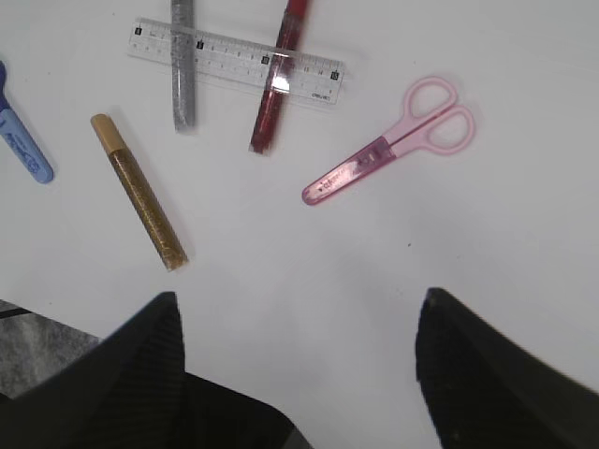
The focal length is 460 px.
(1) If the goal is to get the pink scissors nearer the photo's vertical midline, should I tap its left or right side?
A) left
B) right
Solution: B
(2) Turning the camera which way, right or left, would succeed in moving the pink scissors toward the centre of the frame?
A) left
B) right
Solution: B
